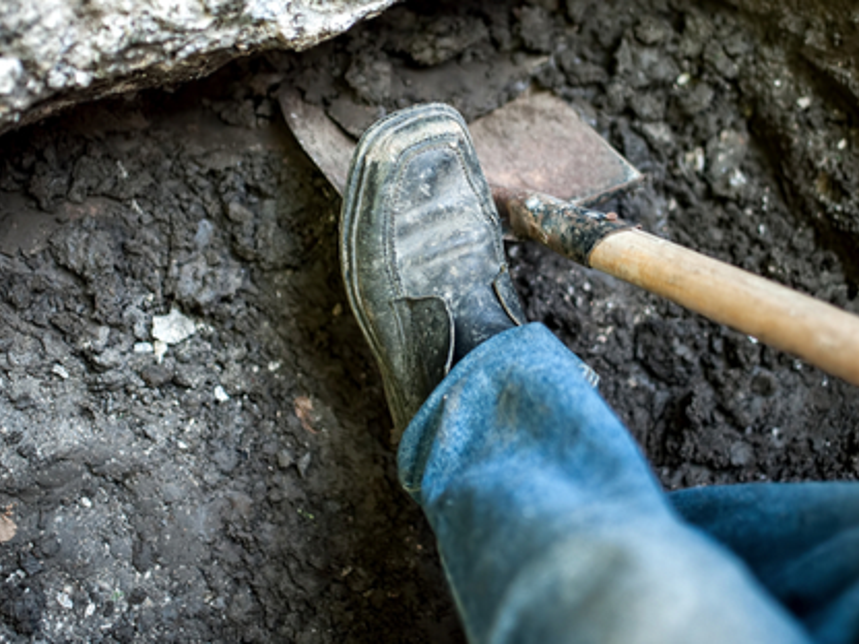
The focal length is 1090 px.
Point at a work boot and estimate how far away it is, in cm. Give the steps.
Pixel: (422, 250)
Opposite edges: (401, 432), (418, 110)
Span in pixels = sqrt((418 - 401)^2 + (432 - 110)^2) = 322 px
True span: about 25.5 cm
Distance from the camera = focal length * true span / span in pixels = 1090 * 25.5 / 322 = 86.3 cm
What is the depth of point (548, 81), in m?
0.997
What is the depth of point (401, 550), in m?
0.940
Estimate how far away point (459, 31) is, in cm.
95.6
